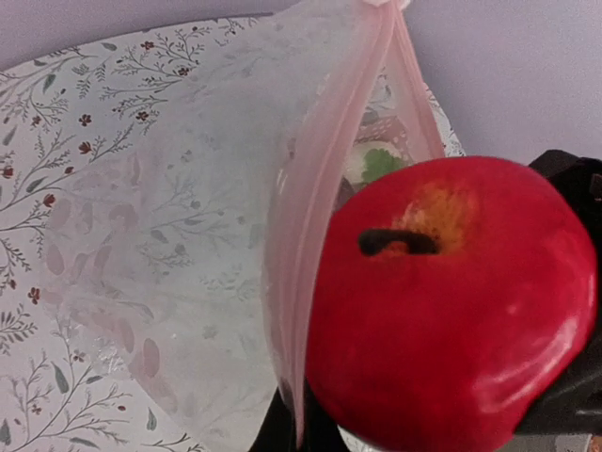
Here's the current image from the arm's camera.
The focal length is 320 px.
I want to know how far the spot at (142, 82) is from the camera. (in mm) A rough figure will do. Leave out the unit. 359
I want to know how far the spot at (166, 142) is from the camera. (in mm) A rough figure will do. Leave out the unit. 352
I want to know how far the spot at (261, 152) is from the camera. (in mm) A rough figure will do. Leave out the unit. 394
I want to know how far the spot at (165, 109) is from the camera. (in mm) A rough figure will do. Leave out the unit. 362
I want to know how far the spot at (424, 48) is from the camera. (in mm) A rough figure will do. Leave out the unit. 593
I want to know how far the spot at (498, 140) is from the camera. (in mm) A rough figure will do. Leave out the unit. 535
Estimate how far from the lens the spot at (166, 157) is. (in mm) A rough figure will do. Leave out the unit. 347
